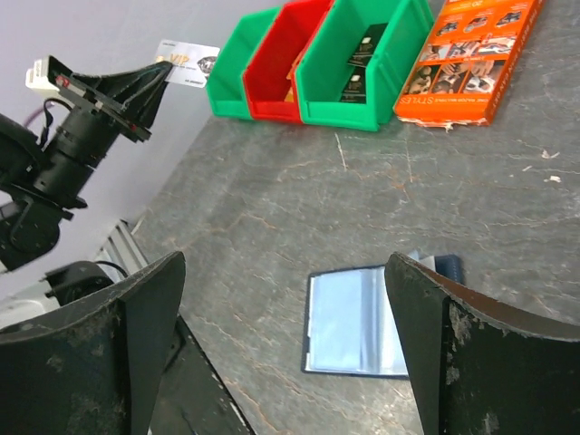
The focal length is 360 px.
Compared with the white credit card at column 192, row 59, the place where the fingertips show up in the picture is lower.
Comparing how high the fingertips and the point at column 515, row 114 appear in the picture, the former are lower.
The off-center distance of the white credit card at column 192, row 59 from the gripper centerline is 11 cm left.
